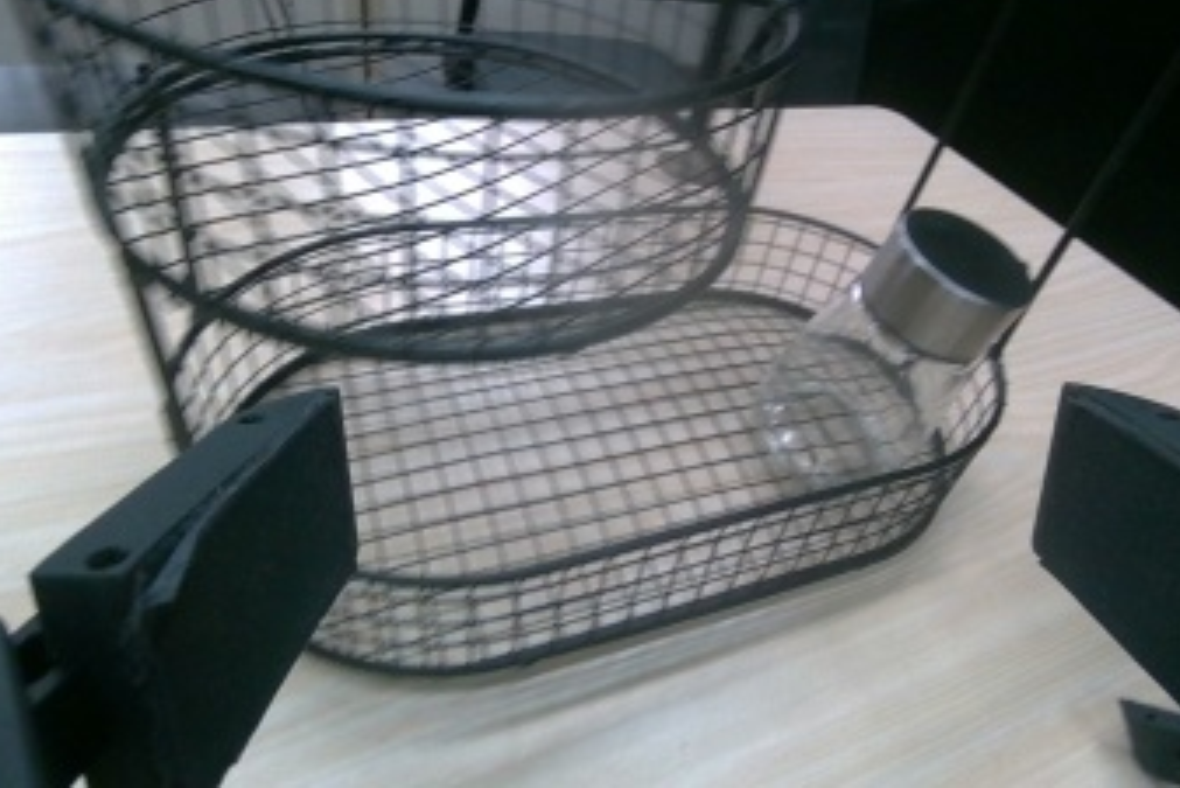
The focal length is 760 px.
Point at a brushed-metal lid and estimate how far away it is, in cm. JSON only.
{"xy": [947, 285], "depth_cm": 23.9}
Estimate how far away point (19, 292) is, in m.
0.331
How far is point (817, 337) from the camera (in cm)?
28.6
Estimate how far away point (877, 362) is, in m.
0.264
